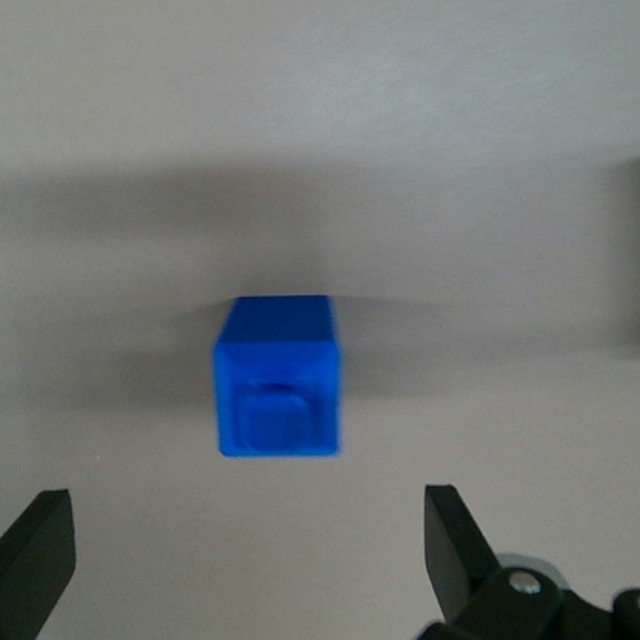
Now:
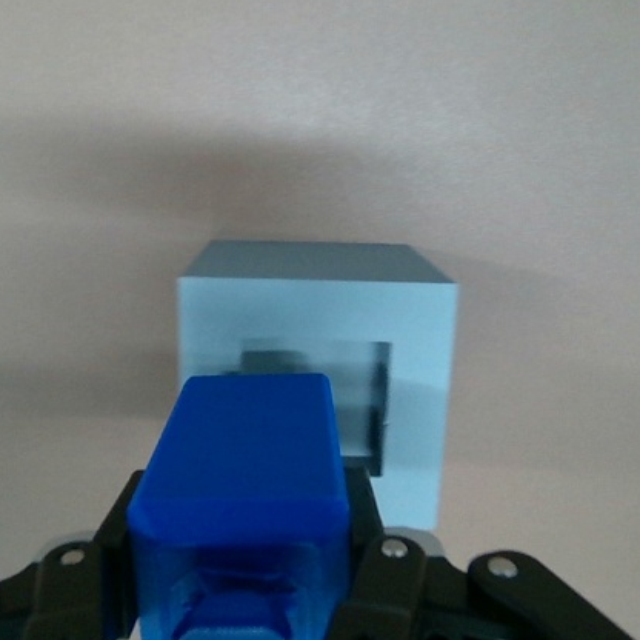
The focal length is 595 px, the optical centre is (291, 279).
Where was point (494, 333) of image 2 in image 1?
out of view
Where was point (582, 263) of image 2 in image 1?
out of view
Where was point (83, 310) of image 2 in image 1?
[539, 250]
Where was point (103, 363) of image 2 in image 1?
[562, 301]
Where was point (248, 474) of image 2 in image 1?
moved
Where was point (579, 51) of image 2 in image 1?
out of view
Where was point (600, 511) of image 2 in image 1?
out of view
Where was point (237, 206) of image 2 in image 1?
out of view
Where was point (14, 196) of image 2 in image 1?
[463, 149]
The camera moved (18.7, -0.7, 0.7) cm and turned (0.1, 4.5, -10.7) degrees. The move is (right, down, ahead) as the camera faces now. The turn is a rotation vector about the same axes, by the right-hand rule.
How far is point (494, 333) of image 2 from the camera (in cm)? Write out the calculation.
Match in image 1: out of view, so can't triangulate
Depth ~ 27.3 cm
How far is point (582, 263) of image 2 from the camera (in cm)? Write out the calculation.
Match in image 1: out of view, so can't triangulate
Depth ~ 26.7 cm
